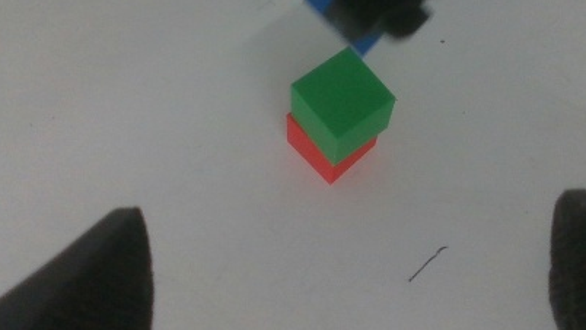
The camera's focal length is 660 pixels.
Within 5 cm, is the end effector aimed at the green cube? No.
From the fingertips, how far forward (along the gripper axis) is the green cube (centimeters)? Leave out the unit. 28.2
